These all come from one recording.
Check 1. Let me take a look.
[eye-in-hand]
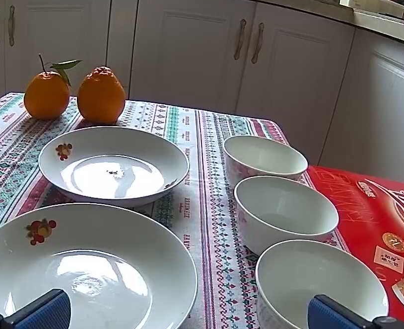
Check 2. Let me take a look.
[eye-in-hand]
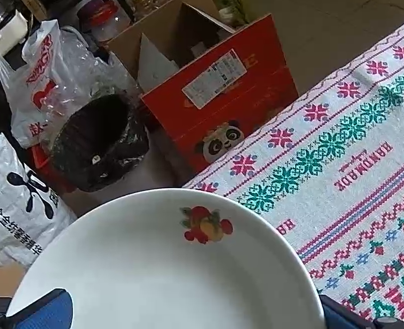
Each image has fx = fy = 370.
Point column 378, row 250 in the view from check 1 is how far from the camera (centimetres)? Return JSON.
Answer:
{"answer_cm": 42.2}
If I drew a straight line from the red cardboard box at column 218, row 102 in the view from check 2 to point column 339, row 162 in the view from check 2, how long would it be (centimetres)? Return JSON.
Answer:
{"answer_cm": 57.9}
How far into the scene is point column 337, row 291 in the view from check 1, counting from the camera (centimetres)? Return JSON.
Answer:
{"answer_cm": 29.2}
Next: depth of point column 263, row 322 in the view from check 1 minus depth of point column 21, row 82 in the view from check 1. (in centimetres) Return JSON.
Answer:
{"answer_cm": -92.4}
